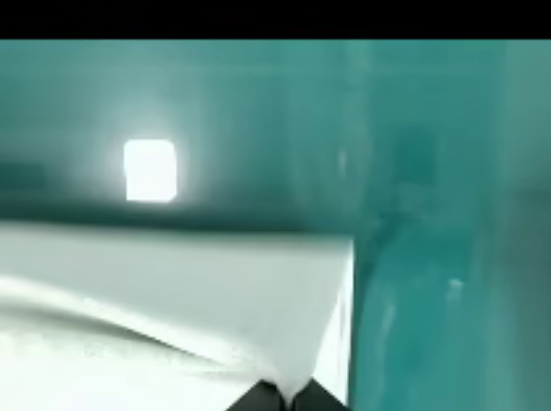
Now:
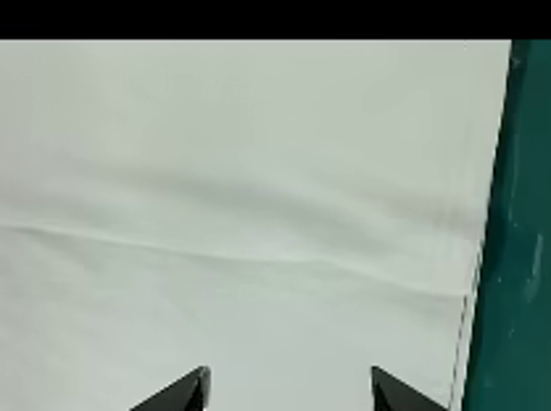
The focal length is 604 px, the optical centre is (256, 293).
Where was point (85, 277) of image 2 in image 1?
out of view
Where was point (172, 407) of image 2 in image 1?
on the gripper
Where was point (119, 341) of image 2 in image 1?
out of view
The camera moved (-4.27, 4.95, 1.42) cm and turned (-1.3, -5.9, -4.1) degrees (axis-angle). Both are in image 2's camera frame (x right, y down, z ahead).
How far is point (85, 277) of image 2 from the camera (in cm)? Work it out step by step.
Match in image 1: out of view, so can't triangulate
Estimated depth ~ 37.6 cm
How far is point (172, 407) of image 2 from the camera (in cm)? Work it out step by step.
Match in image 1: it moves with the camera, so can't triangulate
Estimated depth ~ 14.0 cm
